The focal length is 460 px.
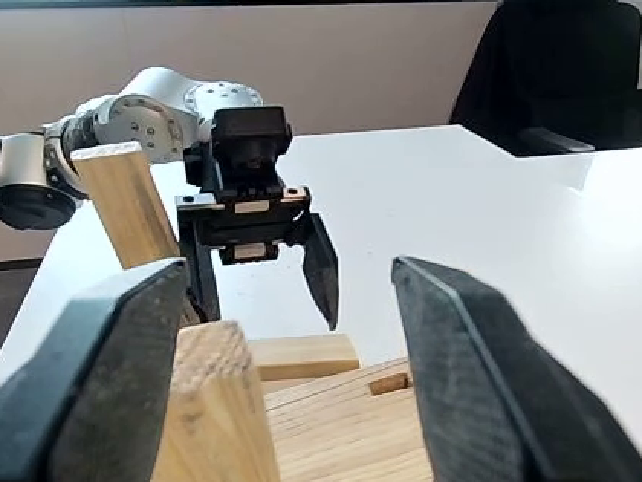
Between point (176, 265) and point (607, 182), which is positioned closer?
point (176, 265)

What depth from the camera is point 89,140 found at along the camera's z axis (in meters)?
0.372

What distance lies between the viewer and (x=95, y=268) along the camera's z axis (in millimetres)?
540

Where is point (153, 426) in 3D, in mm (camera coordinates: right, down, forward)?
(-30, 33, 81)

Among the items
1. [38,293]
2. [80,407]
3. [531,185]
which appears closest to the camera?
[80,407]

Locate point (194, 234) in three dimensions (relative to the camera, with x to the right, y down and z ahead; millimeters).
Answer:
(-76, -4, 278)

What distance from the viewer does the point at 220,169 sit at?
0.910ft

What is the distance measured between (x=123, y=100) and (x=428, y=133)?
742 millimetres

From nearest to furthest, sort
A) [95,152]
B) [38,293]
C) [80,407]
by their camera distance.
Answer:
[80,407] < [95,152] < [38,293]

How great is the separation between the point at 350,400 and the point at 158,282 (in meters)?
0.295

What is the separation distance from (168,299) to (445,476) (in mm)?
59

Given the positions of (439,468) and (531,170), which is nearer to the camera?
(439,468)

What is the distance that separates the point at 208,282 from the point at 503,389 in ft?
0.765

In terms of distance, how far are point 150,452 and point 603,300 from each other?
1.778 feet

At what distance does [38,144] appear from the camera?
39.8cm

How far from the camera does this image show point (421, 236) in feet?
2.030

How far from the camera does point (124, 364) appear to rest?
7.1 cm

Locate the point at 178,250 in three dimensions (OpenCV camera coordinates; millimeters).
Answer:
(-88, 6, 282)

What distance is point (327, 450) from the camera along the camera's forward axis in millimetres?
315

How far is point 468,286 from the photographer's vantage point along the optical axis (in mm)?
79

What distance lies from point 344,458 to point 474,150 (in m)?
0.715

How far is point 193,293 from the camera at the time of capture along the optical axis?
0.267m

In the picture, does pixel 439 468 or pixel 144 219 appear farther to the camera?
pixel 144 219
